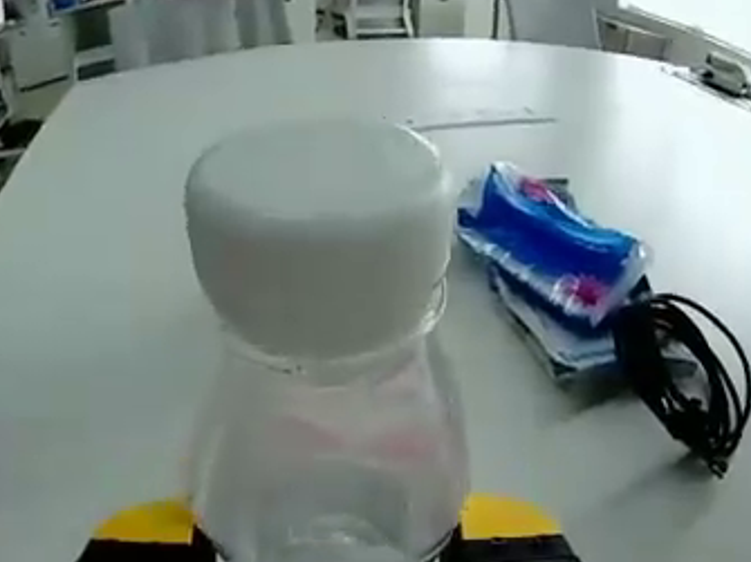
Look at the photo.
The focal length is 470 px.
**Any idea how wide the white cap is? Tell me briefly.**
The physical width of the white cap comes out to 31 millimetres.

**What is the distance between the camera and the white cap? Tell me briefly.**
The white cap lies at roughly 47 millimetres from the camera.

**Quick one: depth of the bottle? Tell me briefly.**
The z-distance from the camera to the bottle is 65 millimetres.

